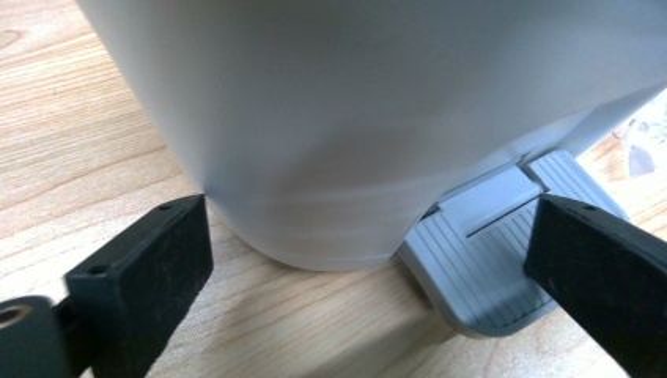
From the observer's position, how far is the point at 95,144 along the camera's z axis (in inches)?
5.40

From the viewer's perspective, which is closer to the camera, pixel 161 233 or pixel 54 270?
pixel 161 233

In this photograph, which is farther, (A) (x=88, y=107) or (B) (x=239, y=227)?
(A) (x=88, y=107)

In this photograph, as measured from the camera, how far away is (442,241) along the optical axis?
0.303ft

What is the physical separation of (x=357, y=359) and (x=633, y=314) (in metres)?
0.072

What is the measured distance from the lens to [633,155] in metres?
0.158

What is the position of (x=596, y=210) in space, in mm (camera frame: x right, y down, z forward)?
(59, 5, 76)

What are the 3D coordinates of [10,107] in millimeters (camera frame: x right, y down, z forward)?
(-136, -34, 142)

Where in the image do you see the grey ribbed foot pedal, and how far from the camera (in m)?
(483,263), 0.091 m

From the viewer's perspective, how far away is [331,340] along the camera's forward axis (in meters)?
0.109

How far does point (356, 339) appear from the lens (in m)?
0.109

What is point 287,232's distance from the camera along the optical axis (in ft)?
0.260

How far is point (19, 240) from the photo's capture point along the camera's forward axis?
0.116 metres

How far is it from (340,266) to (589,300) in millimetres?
63

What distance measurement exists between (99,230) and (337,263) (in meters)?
0.085

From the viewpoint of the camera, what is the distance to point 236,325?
109mm

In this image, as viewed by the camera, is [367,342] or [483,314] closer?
[483,314]

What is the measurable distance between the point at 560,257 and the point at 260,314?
0.284 ft
